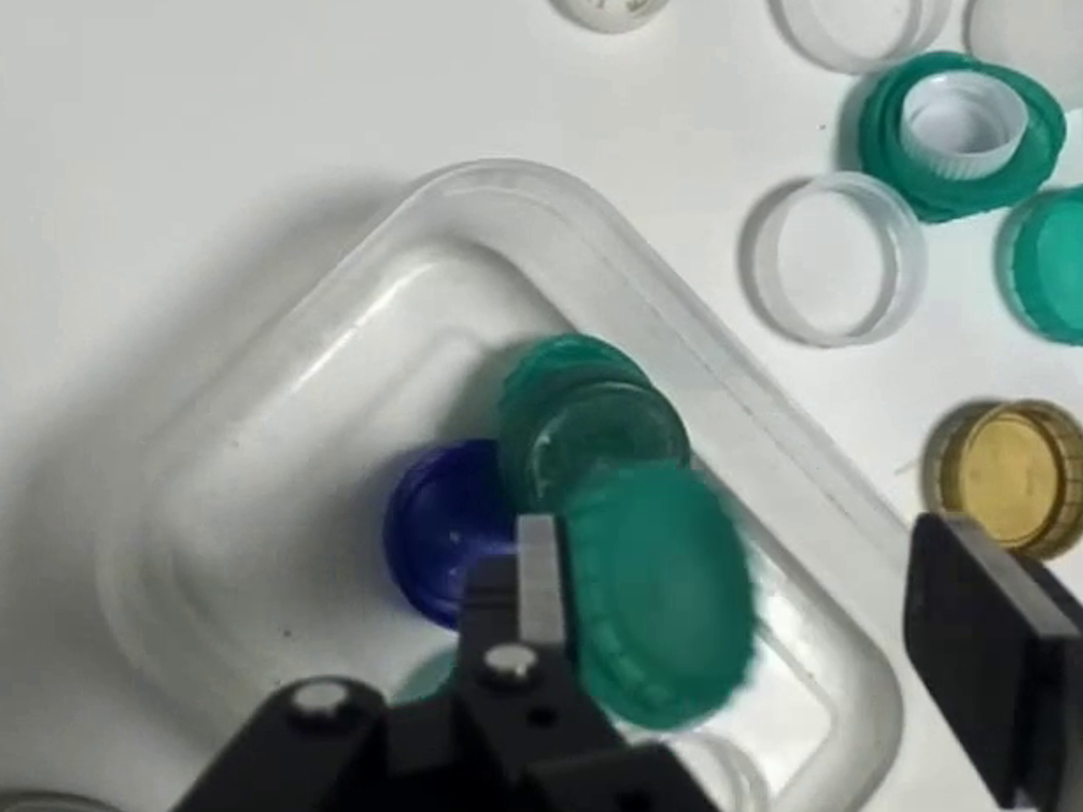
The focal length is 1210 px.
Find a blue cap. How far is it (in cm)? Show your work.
Pixel: (452, 519)
Endpoints: (400, 588), (496, 462)
Size in the image = √((496 − 400)² + (588 − 462)²) = 158 px
Physical size ≈ 3.2 cm
Depth = focal length × physical size ÷ size in the image = 1210 × 3.2 ÷ 158 = 24.5 cm
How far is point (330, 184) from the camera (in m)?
0.257
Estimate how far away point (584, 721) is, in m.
0.112
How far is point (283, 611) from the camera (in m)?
0.252
